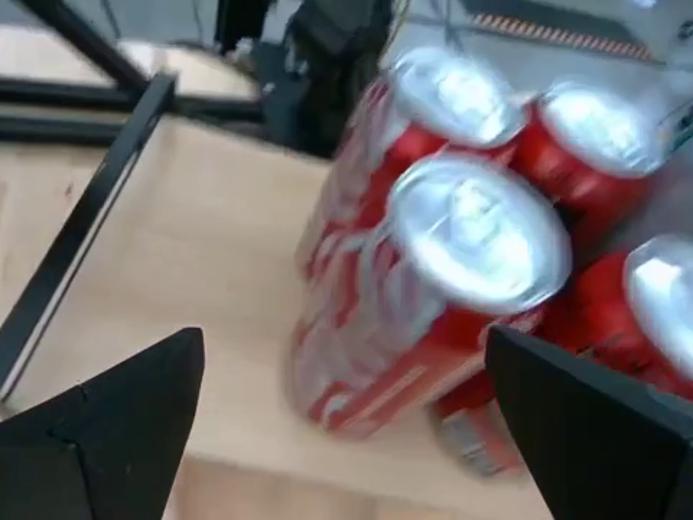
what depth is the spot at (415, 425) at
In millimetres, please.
227mm
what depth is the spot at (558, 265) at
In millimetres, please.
142mm
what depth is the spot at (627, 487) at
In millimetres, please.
70mm
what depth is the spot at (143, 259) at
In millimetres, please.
231mm
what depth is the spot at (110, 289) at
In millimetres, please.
216mm
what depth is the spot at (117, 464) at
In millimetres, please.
65mm
